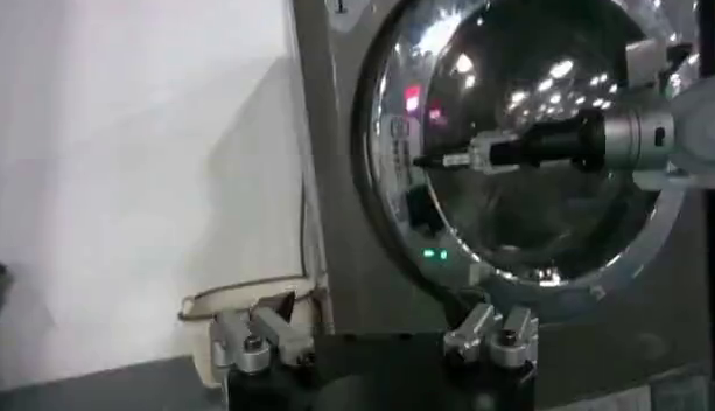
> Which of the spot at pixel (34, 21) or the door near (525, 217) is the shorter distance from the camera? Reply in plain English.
Closer: the door near (525, 217)
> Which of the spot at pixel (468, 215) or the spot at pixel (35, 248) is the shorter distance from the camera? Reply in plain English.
Closer: the spot at pixel (468, 215)
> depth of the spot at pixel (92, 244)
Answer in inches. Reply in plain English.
Its depth is about 43.1 inches.
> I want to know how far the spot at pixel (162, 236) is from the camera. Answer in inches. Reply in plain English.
The spot at pixel (162, 236) sits about 44.9 inches away.
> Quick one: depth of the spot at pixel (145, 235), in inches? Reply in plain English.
44.4 inches.
